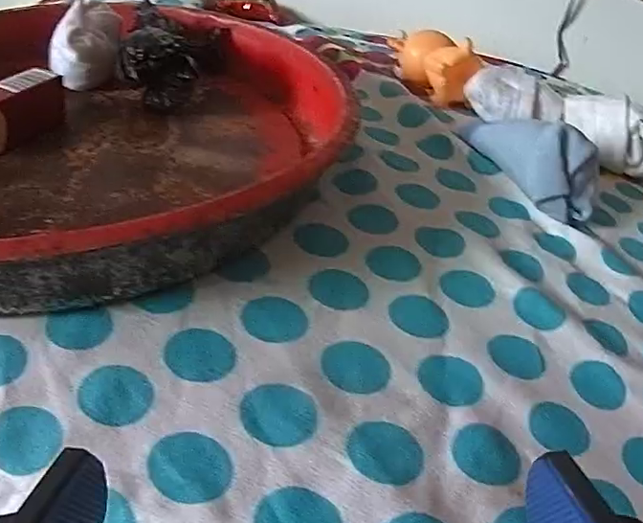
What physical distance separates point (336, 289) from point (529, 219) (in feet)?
0.449

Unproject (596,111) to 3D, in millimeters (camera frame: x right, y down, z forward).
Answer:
(196, -108, 378)

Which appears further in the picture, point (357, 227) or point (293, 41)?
point (293, 41)

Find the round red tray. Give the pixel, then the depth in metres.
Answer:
(306,125), 0.352 metres

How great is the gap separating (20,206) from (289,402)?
16.0 centimetres

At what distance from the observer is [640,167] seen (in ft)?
1.258

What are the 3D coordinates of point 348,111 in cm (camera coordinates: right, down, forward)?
(1.4, -7.5, 28.7)

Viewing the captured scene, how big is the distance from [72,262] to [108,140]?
0.156 m

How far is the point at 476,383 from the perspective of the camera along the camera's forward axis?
20.6 centimetres

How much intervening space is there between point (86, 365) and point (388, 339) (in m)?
0.110

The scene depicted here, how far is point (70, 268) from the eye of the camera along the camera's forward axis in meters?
0.177

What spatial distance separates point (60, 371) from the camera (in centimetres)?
17.9

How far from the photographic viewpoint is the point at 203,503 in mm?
153

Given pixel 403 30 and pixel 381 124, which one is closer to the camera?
pixel 381 124

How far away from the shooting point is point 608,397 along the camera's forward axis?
0.211 m

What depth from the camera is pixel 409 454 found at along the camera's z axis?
0.177 meters

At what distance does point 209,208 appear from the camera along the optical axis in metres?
0.197

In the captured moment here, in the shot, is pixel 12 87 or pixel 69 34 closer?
pixel 12 87
